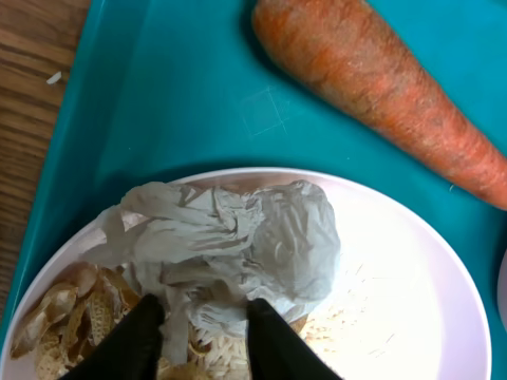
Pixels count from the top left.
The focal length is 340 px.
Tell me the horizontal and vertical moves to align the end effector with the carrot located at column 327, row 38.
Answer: right 3.5 centimetres, up 6.8 centimetres
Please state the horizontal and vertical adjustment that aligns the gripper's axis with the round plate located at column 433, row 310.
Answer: right 9.3 centimetres, down 3.2 centimetres
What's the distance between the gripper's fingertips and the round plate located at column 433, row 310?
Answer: 10.4 centimetres
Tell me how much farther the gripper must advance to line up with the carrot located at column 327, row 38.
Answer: 3.4 centimetres
